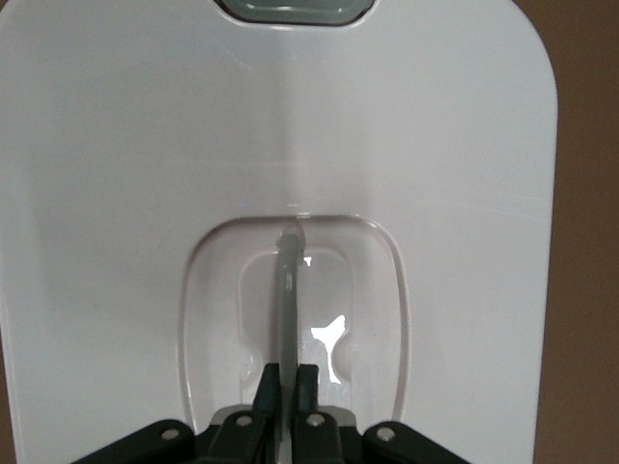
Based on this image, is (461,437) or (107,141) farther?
(461,437)

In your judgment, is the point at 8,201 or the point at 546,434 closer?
the point at 8,201

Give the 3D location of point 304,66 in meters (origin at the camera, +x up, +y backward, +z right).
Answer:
(0.072, -0.185, -0.002)

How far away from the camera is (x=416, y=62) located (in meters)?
0.188

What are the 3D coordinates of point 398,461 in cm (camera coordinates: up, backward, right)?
(-5.5, -9.9, 2.1)

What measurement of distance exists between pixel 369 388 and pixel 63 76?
193 millimetres

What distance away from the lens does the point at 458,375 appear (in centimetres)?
20.7

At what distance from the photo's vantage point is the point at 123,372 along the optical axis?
0.193 metres

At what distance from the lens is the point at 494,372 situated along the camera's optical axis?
206mm

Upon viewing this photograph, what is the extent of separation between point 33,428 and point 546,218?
25.4 cm

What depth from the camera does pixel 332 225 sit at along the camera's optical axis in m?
0.200

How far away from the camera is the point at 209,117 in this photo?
0.612 ft

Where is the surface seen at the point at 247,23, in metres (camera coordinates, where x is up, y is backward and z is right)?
(0.088, -0.180, -0.026)

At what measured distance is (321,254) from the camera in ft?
0.653

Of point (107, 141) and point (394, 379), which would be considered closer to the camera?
point (107, 141)

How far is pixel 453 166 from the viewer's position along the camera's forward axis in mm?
198

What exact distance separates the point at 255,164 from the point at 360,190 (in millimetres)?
50

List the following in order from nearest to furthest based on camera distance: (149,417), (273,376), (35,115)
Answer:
(273,376), (35,115), (149,417)

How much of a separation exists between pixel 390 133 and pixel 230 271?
0.320ft

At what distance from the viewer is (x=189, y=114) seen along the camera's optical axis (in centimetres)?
18.6

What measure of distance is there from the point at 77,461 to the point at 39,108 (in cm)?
13.8

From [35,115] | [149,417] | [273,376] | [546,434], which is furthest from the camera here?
[546,434]

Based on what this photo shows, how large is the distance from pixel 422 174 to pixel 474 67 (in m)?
0.051
